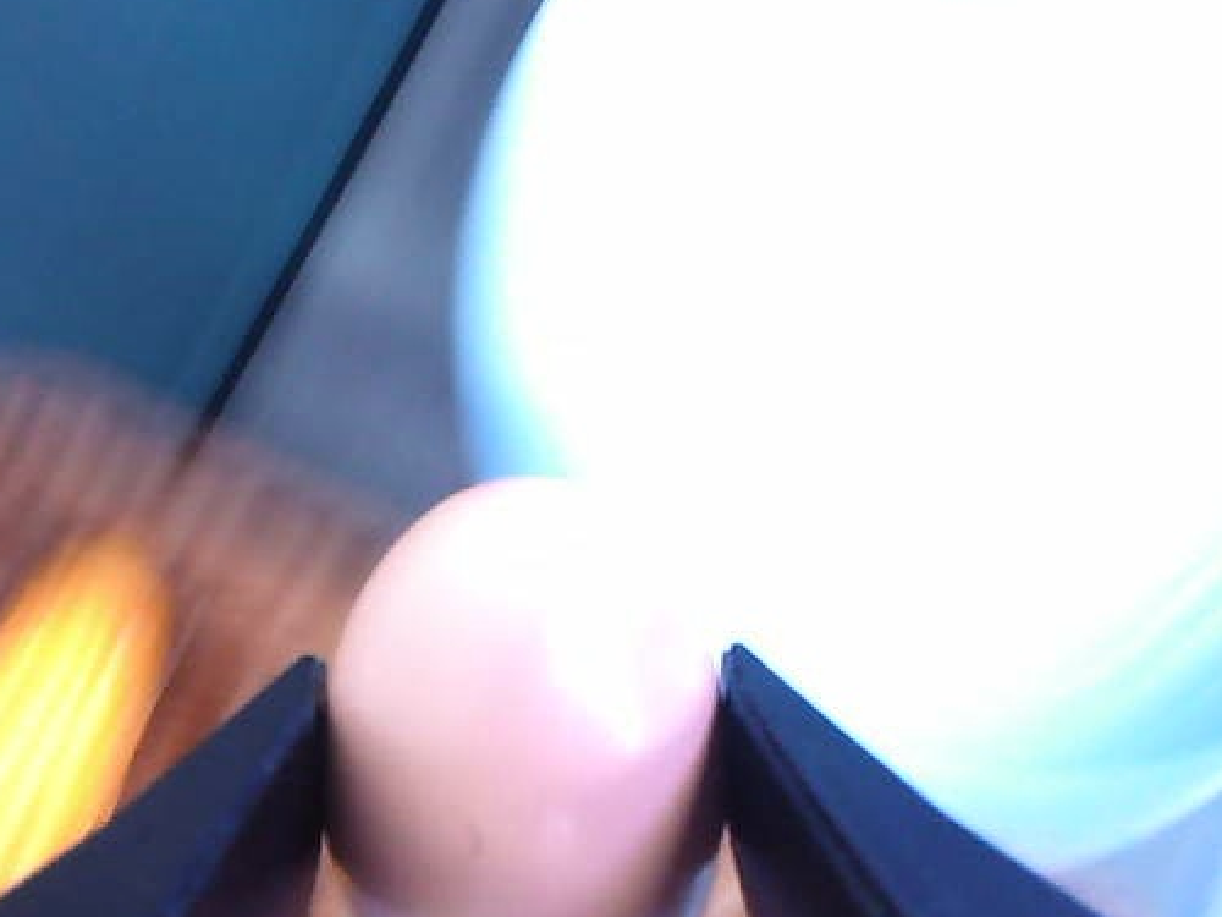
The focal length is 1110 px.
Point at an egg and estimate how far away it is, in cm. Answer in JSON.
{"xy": [526, 810], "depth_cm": 8.9}
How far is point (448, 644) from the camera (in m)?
0.09
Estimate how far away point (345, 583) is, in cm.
23.3
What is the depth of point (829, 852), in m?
0.08
